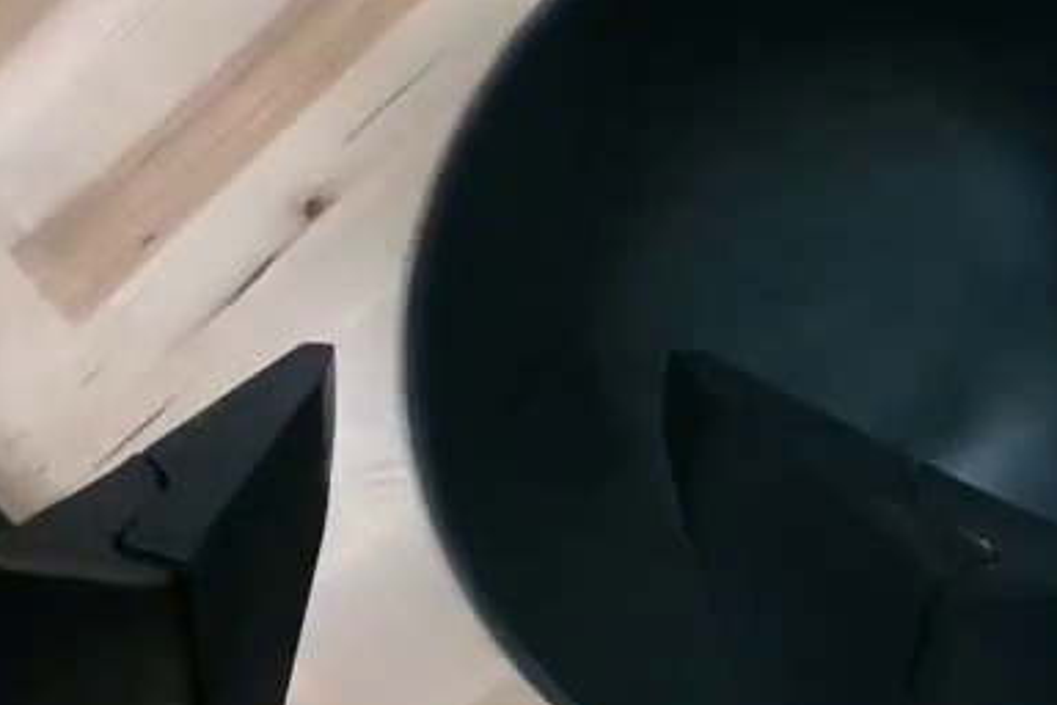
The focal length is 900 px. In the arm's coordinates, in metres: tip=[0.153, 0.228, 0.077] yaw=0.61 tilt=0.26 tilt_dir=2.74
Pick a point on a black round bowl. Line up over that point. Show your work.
Black round bowl: at (879, 150)
Spot straight below the gripper: (541, 270)
Error right in the image ≈ 0.067 m
Error up in the image ≈ 0.028 m
Image right, in the arm's axes = (cos(yaw), sin(yaw)) = (cos(0.61), sin(0.61)) = (0.820, 0.573)
Image up, in the arm's axes = (-sin(yaw), cos(yaw)) = (-0.573, 0.820)
Move = error right · image right + error up · image up = 0.067 · (0.820, 0.573) + 0.028 · (-0.573, 0.820) = (0.039, 0.061) m
New position = tip + move = (0.153, 0.228) + (0.039, 0.061) = (0.192, 0.289) m
Length of the move = √(0.039² + 0.061²) = 0.072 m
Lined up already (within 0.02 m)? 0.072 ≥ 0.02, so no
